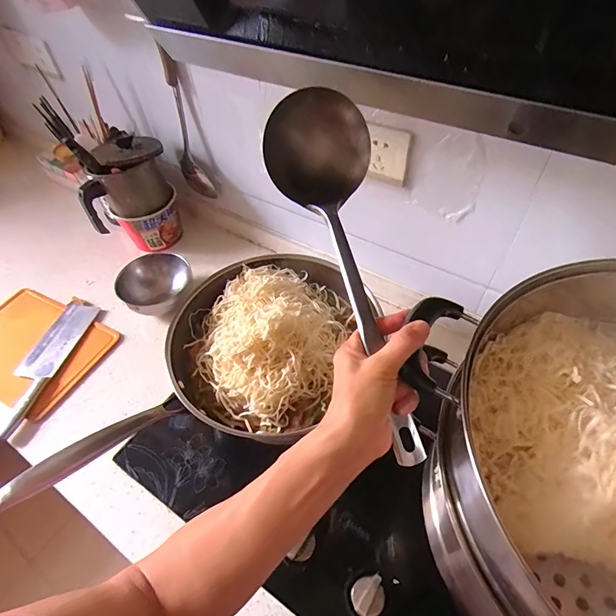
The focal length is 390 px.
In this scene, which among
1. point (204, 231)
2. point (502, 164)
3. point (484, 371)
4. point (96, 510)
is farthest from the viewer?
point (204, 231)

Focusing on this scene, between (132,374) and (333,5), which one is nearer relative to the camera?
(333,5)

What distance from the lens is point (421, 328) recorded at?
1.057ft

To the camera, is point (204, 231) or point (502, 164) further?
point (204, 231)

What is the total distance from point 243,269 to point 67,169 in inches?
28.51

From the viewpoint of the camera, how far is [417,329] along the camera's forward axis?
318mm

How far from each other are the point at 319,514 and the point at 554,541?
0.167m

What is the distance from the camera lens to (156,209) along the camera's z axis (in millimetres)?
838

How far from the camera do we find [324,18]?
0.383 m

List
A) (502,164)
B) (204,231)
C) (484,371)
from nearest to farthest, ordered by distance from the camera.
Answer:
(484,371)
(502,164)
(204,231)

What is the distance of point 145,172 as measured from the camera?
0.744m

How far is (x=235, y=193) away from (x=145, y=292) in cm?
31.3

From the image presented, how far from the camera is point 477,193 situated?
55.0 centimetres

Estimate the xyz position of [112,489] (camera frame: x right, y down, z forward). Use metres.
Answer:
(-0.293, 0.271, 0.583)

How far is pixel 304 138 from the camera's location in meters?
0.388

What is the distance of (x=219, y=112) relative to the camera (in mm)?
760

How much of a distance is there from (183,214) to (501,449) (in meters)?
0.867

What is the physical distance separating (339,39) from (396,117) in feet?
0.586

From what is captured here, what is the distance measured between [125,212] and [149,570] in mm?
733

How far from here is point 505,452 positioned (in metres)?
0.329

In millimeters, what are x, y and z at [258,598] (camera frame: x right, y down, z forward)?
(-63, 368, 493)

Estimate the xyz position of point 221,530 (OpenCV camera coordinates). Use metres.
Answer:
(-0.067, 0.171, 0.299)

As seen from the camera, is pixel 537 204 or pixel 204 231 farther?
pixel 204 231
